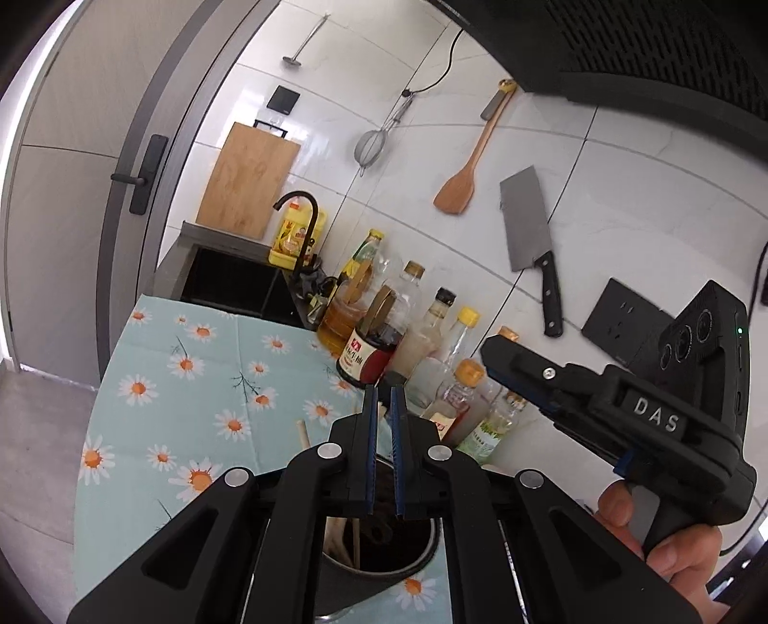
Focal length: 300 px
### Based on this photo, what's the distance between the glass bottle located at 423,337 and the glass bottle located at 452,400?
about 148 mm

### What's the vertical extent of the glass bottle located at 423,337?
about 245 mm

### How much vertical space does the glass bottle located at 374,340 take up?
about 233 mm

